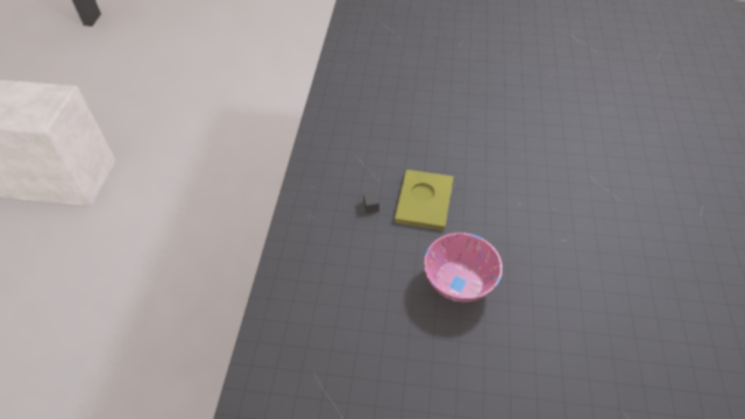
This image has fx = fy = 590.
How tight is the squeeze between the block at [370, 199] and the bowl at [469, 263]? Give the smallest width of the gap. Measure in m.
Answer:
About 0.116 metres
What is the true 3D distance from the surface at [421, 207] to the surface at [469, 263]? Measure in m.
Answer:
About 0.112 metres
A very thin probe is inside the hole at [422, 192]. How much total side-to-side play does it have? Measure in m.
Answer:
About 0.036 metres
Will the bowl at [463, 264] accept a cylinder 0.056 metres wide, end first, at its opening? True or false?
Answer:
True
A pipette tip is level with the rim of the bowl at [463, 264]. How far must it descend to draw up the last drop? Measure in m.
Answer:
About 0.038 metres
